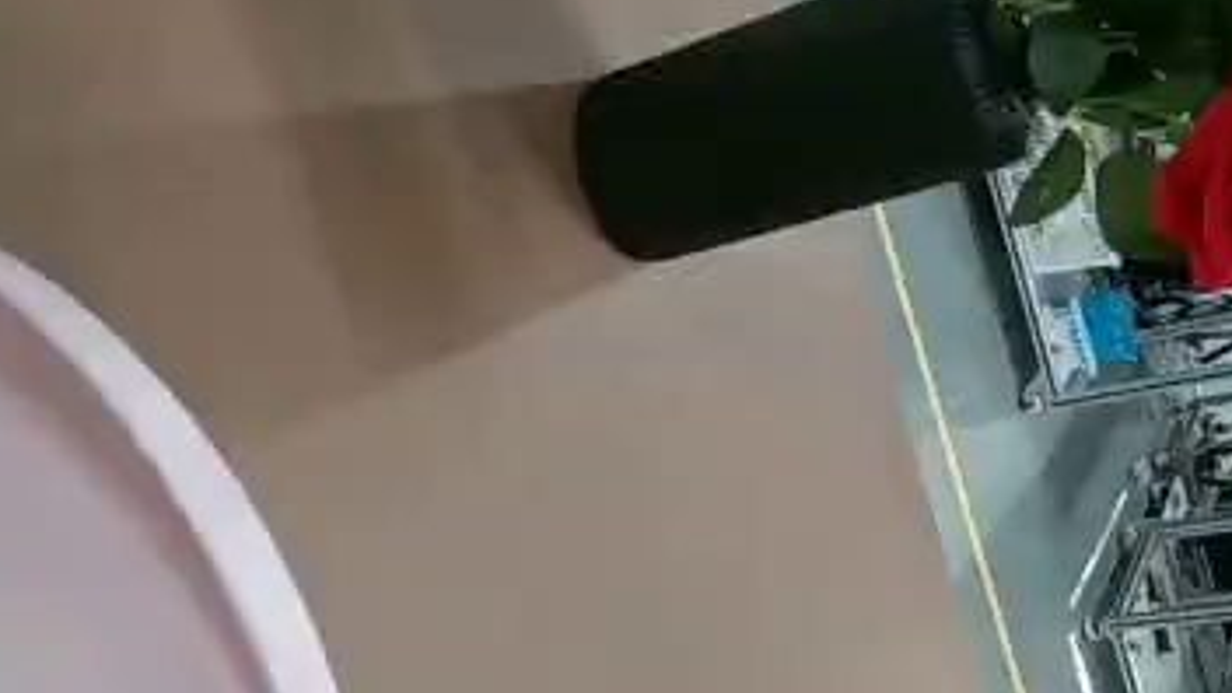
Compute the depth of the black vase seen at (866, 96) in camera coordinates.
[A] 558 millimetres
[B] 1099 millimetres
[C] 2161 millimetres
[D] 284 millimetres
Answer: [A] 558 millimetres
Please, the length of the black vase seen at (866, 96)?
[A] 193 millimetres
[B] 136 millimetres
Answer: [A] 193 millimetres
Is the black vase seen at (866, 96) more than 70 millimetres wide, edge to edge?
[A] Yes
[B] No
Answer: [A] Yes
